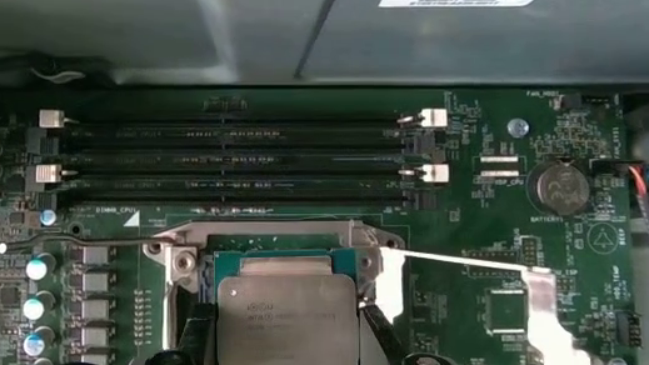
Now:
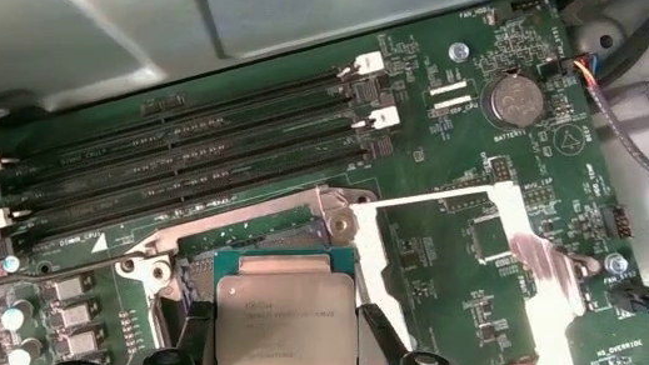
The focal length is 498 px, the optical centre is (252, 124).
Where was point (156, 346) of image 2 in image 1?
[163, 334]
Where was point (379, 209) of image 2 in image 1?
[406, 257]
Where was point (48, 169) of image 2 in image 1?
[103, 137]
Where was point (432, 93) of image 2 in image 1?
[482, 159]
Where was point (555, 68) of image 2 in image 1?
[608, 167]
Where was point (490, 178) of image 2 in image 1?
[517, 255]
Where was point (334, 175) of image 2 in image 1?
[370, 213]
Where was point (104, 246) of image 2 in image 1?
[136, 223]
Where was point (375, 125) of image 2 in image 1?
[424, 178]
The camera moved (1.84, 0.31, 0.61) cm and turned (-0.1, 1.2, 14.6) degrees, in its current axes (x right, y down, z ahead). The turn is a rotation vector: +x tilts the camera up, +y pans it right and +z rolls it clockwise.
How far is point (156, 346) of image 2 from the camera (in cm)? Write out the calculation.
In image 1: (163, 334)
Lens distortion: small
Corrected for the turn = (163, 334) rotated by (0.1, -1.2, -14.6) degrees = (208, 351)
Shift in x = 208 - 156 = 52 px
Pixels from centre = 208 - 252 = -44 px
Depth = (focal length * move right - pixels from centre * move ahead) / shift = (498 * 1.84 - (-44) * 0.61) / 52 = (916.32 - (-26.84)) / 52 = 943.16 / 52 = 18.1 cm
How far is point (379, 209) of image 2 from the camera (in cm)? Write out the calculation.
In image 1: (406, 257)
Lens distortion: small
Corrected for the turn = (406, 257) rotated by (0.1, -1.2, -14.6) degrees = (423, 214)
Shift in x = 423 - 379 = 44 px
Pixels from centre = 423 - 252 = 171 px
Depth = (focal length * move right - pixels from centre * move ahead) / shift = (498 * 1.84 - 171 * 0.61) / 44 = (916.32 - 104.31) / 44 = 812.01 / 44 = 18.5 cm
